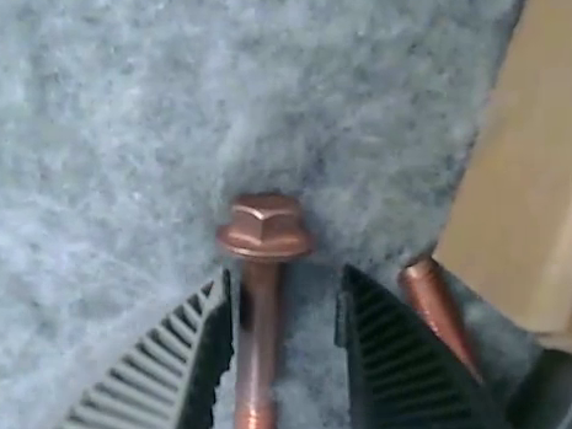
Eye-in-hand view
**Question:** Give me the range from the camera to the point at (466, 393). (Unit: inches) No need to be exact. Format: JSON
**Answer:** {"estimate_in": 4}

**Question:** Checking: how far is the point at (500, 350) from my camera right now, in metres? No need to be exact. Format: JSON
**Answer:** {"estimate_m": 0.12}

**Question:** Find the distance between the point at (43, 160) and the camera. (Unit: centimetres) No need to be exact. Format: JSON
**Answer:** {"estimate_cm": 11}

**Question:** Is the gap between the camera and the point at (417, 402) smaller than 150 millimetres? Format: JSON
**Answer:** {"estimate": true}

